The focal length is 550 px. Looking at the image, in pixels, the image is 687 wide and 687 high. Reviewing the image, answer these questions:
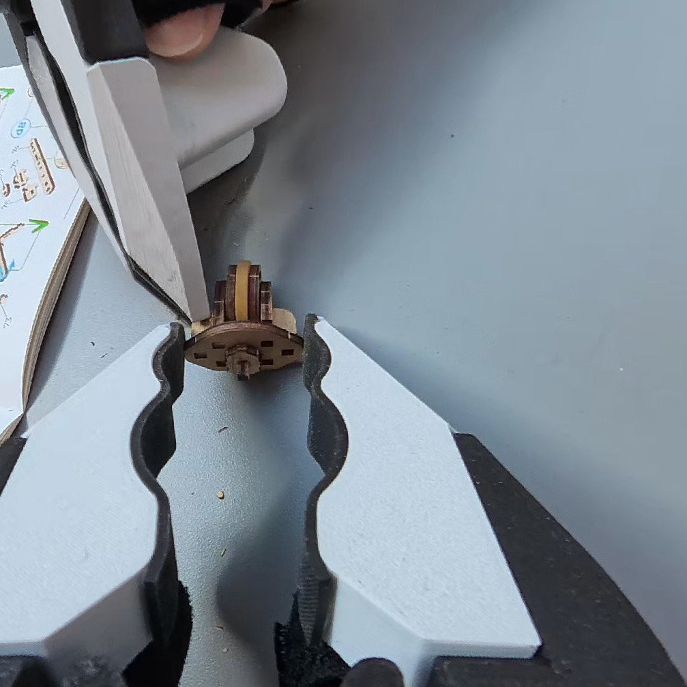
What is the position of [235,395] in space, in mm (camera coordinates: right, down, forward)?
(-33, 16, 158)

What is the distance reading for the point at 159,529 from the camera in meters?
0.072

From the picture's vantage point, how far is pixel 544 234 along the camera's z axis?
161 millimetres

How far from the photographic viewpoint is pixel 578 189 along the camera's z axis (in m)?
0.164

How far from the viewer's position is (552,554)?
0.078 metres

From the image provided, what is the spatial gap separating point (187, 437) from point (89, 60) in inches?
3.89

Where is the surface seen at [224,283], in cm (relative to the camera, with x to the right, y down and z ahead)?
(-3.4, -1.6, 14.9)

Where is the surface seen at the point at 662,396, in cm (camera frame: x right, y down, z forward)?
(7.0, 1.3, 14.1)

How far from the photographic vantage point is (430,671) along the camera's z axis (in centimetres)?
6.3

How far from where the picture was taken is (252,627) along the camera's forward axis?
13.3 centimetres

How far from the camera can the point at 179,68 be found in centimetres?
14.2

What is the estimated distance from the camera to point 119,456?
0.274 ft

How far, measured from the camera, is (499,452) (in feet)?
0.463
